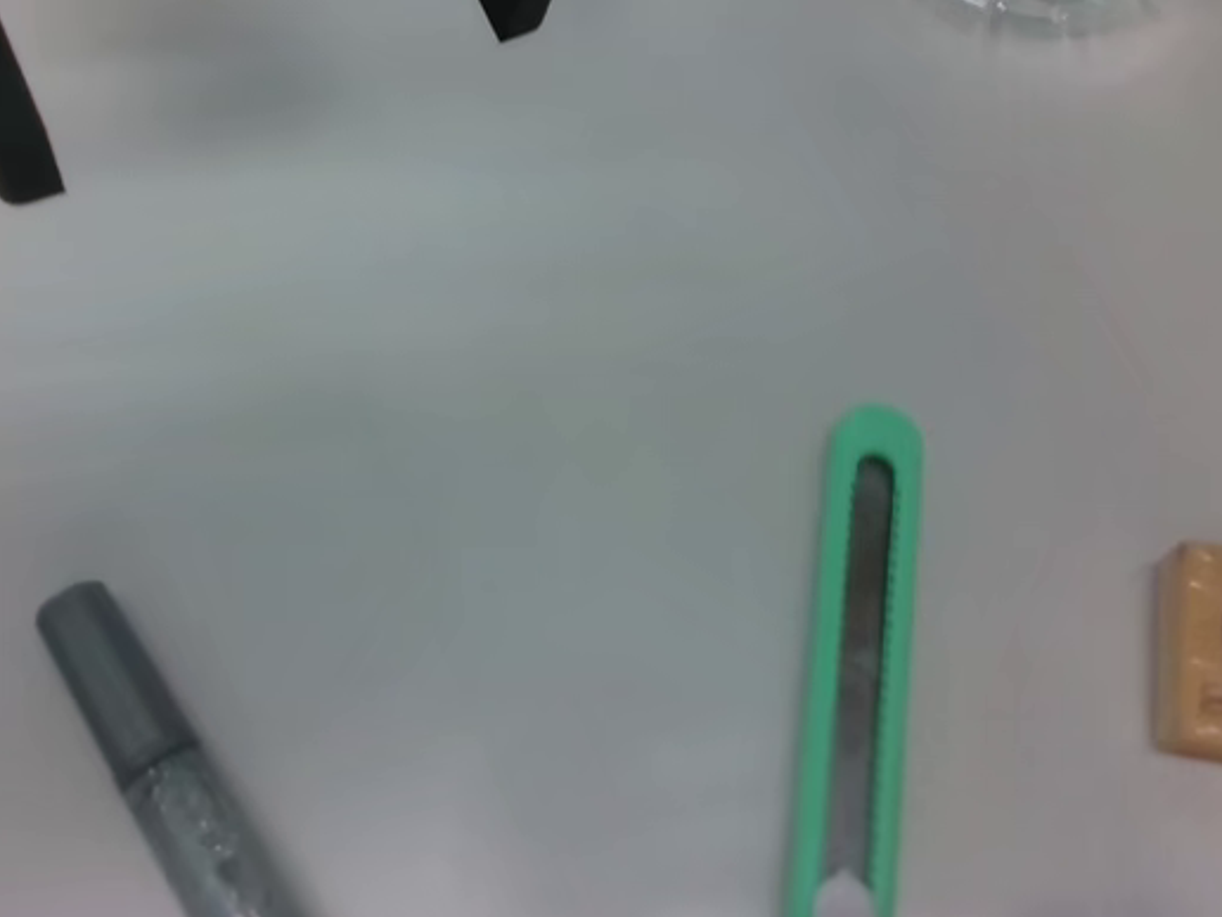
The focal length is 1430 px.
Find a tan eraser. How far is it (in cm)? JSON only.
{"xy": [1199, 650], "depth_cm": 21.9}
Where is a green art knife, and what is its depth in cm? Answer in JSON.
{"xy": [851, 669], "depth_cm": 22.6}
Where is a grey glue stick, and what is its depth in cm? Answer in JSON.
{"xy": [169, 787], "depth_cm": 21.7}
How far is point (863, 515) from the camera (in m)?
0.24
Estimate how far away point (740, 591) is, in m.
0.24
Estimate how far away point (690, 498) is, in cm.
24.3
